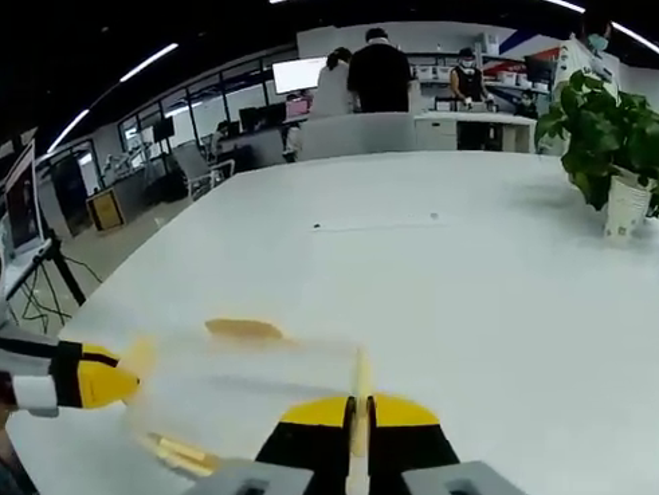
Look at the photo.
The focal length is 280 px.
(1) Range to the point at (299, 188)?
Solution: approx. 75.7 cm
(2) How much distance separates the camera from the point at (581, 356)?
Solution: approx. 17.5 cm
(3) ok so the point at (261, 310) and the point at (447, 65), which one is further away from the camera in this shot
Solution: the point at (447, 65)
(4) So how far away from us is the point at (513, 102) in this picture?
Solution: approx. 276.2 cm
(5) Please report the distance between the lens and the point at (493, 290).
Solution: approx. 28.8 cm
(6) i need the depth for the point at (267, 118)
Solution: approx. 386.0 cm
